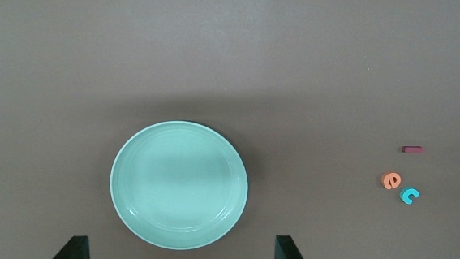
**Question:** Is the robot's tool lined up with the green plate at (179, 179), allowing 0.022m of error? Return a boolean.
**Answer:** false

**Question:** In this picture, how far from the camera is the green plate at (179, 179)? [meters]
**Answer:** approx. 0.466m

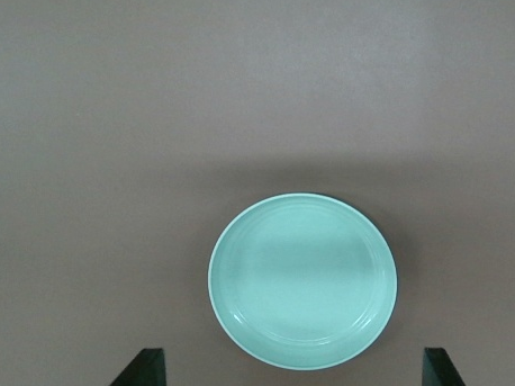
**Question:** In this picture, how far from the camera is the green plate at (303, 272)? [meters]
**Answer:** approx. 0.472m

